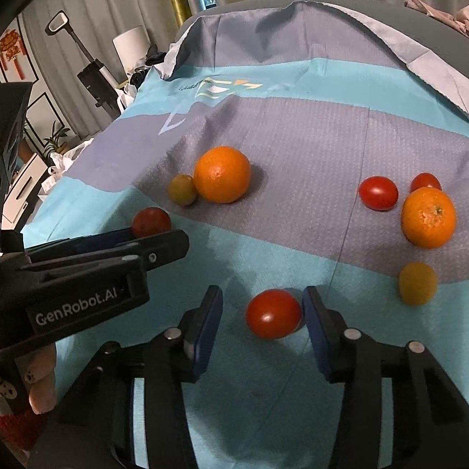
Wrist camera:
Q1. In an upside-down mirrored copy of this picture, flipped only top to bottom, which half holds the small yellow fruit at pixel column 417, row 283: right or left?
(1) left
(2) right
A1. 2

Q2. On a slide of this picture viewed from its reverse side, which way from the small yellow fruit at pixel column 417, row 283 is the red tomato at pixel column 274, row 314, left or right?
(1) right
(2) left
A2. 1

